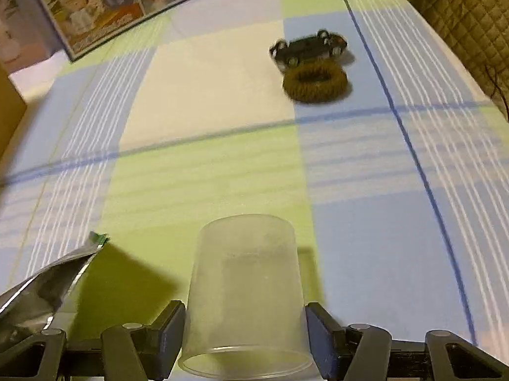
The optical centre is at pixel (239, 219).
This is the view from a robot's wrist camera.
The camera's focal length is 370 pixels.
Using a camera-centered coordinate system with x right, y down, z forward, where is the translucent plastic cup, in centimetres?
(0.0, 3.3, 12.6)
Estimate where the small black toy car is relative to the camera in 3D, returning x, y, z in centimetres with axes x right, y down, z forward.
(6.7, -15.1, 28.3)
